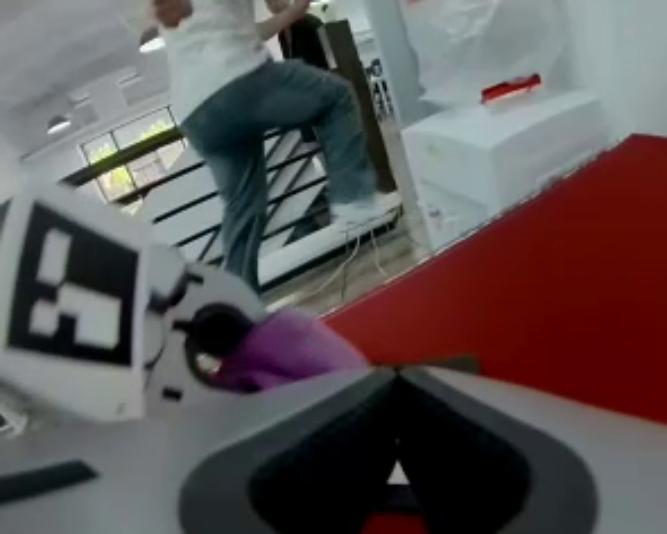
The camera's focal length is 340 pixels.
Input: How much depth separates the point at (453, 388) from the point at (234, 311) (cm)?
Output: 12.5 centimetres
Input: How much is the distance from the point at (439, 46) to the point at (453, 388) (cm)?
Output: 52.9 centimetres
Input: How far away from the viewer does the point at (627, 381) sit (cm)?
Output: 18.7 centimetres
Input: depth from camera for the point at (141, 338)
(Unit: cm)
Output: 13.4 centimetres
